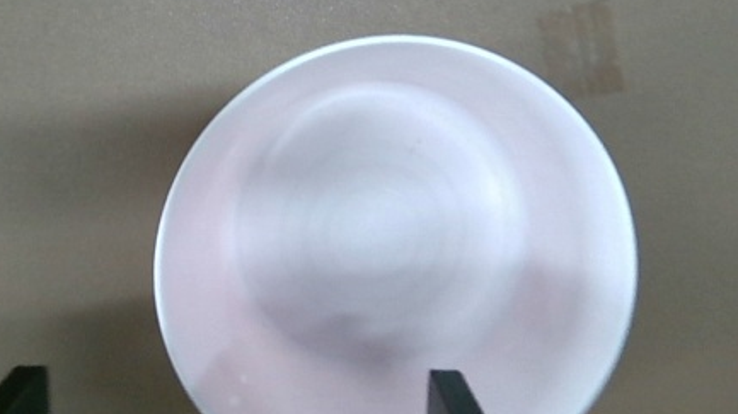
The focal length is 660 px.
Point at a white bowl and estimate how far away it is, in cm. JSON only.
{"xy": [399, 208], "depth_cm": 20.6}
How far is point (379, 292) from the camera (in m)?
0.209
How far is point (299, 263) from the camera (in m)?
0.207
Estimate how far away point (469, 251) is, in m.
0.206
